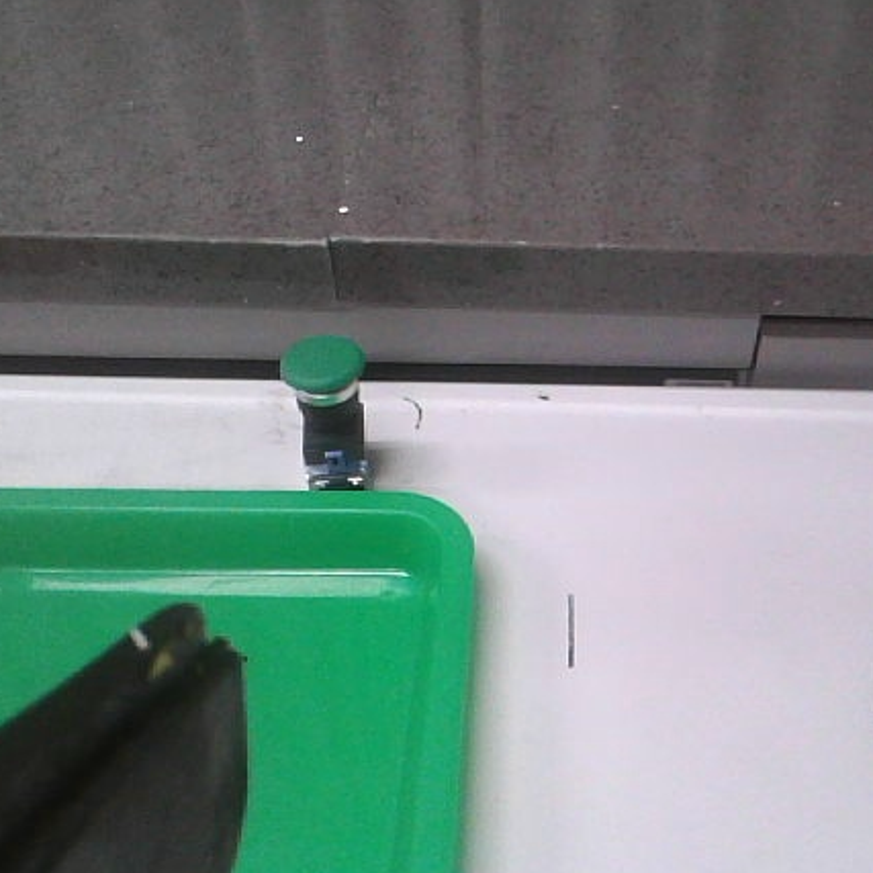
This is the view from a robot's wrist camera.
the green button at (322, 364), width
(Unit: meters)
0.037
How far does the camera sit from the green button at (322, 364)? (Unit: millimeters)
456
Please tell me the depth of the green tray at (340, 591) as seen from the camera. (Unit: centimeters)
45.0
